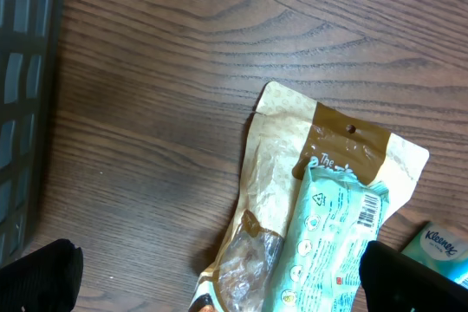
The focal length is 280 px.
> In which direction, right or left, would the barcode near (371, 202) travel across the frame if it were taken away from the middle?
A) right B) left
A
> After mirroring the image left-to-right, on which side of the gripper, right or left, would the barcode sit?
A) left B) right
A
